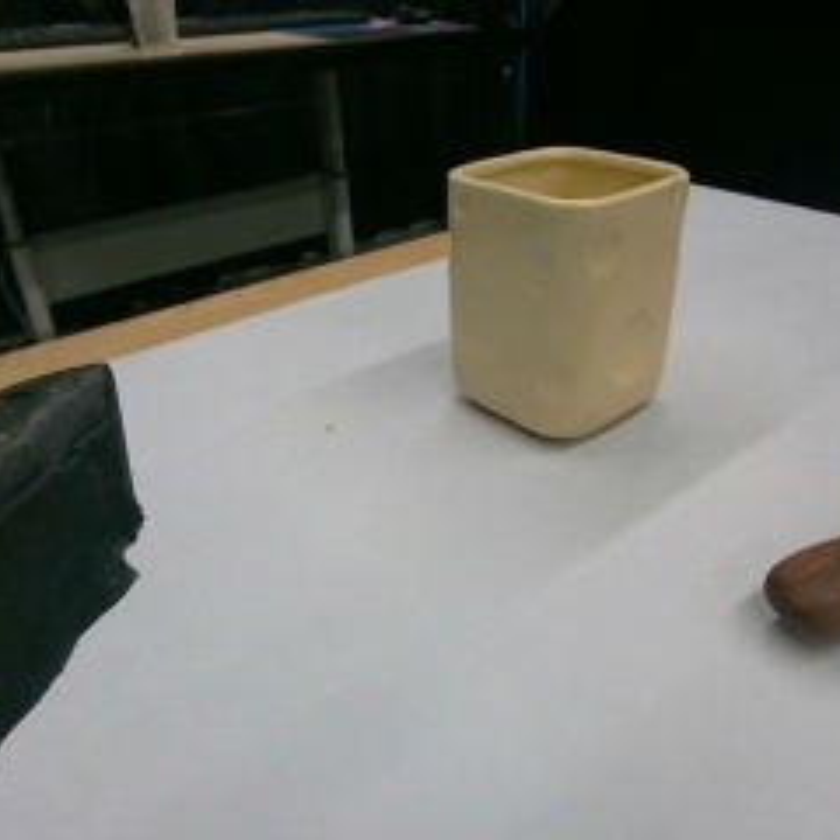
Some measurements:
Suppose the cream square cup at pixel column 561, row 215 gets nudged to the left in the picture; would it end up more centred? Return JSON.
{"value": "yes"}
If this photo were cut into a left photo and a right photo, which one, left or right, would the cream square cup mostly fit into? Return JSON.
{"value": "right"}
